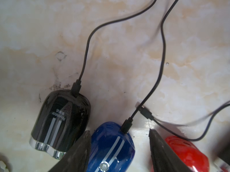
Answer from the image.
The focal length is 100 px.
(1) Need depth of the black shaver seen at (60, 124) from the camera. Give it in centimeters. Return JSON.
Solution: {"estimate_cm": 11}
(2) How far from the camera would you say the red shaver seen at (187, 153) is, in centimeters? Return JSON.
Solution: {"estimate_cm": 10}
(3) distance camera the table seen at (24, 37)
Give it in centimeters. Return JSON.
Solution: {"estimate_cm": 13}
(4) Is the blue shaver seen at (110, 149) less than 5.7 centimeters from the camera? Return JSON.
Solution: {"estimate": false}
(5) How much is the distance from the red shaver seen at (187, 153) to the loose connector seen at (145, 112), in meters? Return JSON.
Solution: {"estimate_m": 0.06}
